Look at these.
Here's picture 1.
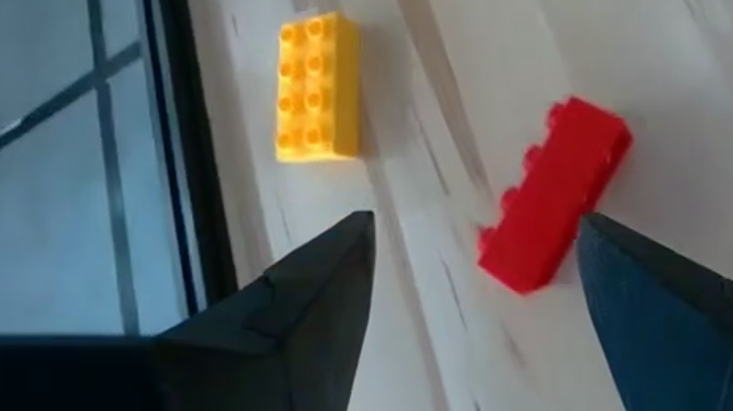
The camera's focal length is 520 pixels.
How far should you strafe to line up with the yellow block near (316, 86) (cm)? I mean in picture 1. left: 6.3 cm
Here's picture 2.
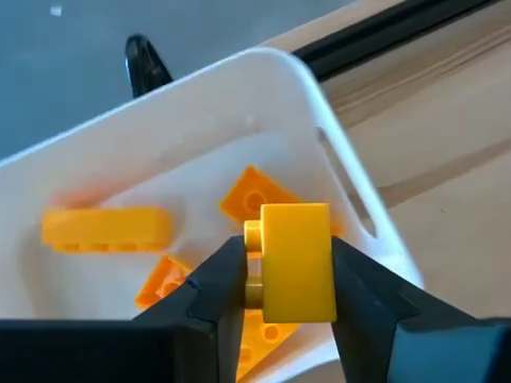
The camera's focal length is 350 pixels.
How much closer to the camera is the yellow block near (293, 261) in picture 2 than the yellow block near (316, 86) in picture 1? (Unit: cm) 13.4 cm
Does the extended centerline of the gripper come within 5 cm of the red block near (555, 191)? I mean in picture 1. yep
